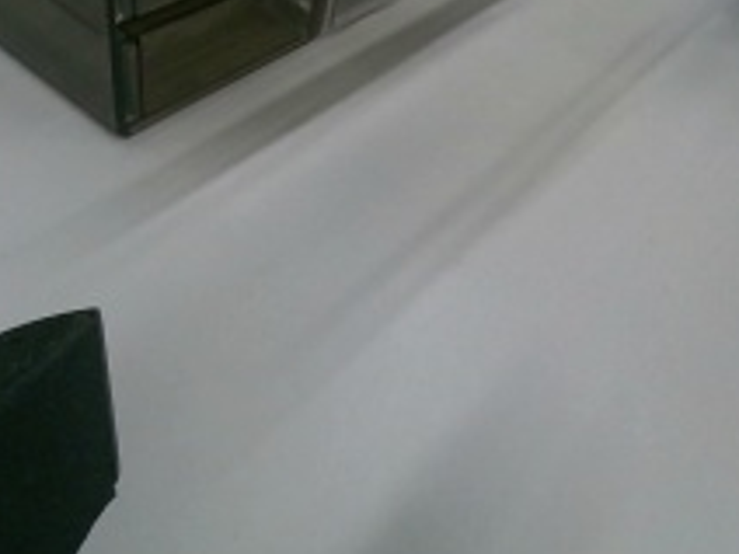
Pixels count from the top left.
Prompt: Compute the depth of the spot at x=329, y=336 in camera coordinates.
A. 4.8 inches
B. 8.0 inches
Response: B

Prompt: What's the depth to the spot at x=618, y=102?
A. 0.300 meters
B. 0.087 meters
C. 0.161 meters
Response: A

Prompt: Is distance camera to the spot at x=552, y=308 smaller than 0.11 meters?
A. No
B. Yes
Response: A

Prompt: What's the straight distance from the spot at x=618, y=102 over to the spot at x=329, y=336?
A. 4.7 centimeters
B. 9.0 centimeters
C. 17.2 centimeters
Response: C

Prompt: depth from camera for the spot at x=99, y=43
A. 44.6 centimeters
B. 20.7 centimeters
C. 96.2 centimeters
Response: B

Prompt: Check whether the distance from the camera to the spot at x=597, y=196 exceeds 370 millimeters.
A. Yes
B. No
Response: B

